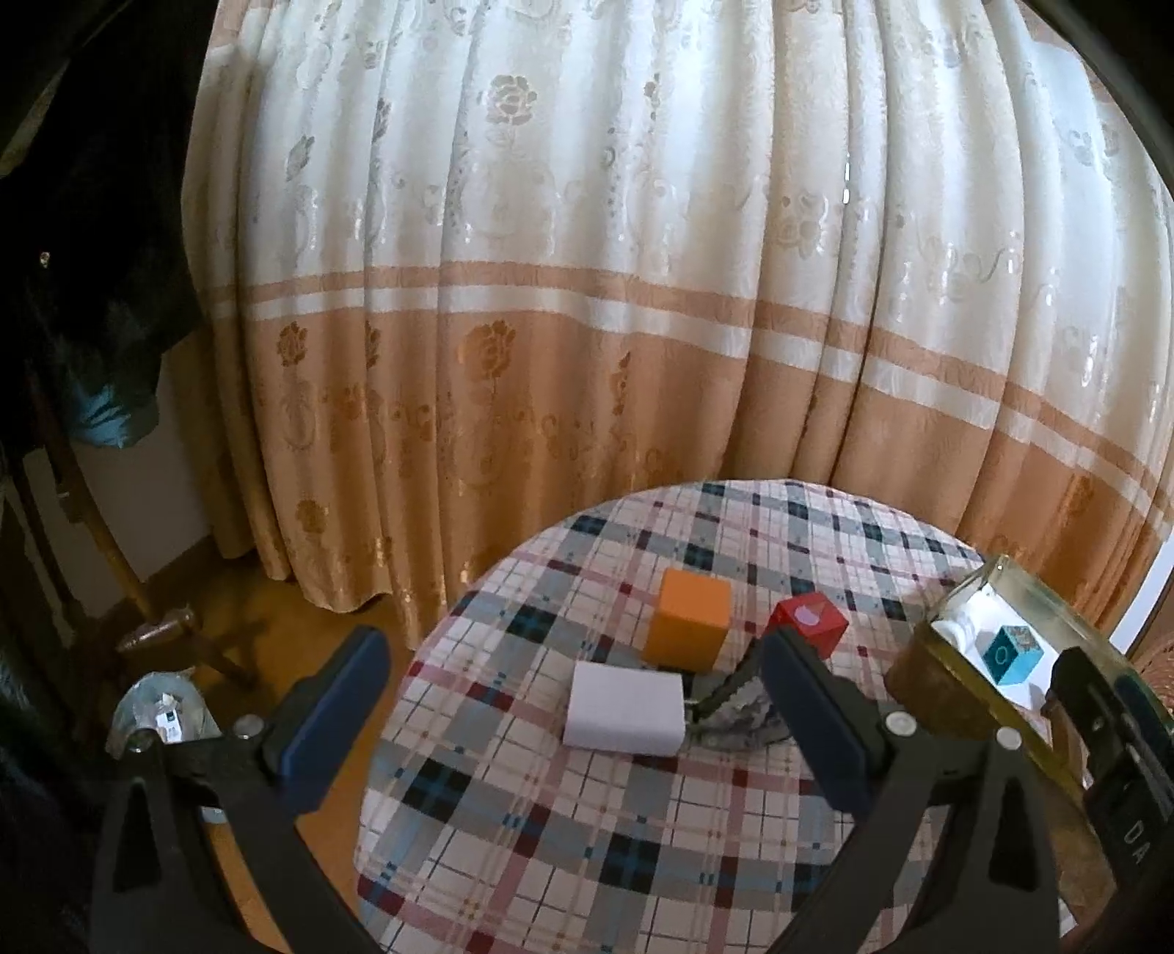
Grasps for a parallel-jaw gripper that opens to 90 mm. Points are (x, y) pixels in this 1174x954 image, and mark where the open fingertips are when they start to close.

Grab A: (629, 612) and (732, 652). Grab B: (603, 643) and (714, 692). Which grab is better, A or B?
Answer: A

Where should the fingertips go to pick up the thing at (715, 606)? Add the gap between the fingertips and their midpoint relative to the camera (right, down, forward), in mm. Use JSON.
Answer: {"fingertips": [[628, 615], [729, 644]], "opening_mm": 61, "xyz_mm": [59, 72, 239]}

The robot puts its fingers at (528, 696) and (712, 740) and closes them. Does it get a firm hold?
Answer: No

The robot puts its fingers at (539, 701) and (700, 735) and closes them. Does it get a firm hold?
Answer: No

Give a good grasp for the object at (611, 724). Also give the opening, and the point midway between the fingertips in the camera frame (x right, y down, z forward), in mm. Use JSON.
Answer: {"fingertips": [[597, 661], [641, 774]], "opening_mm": 66, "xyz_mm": [20, 98, 191]}

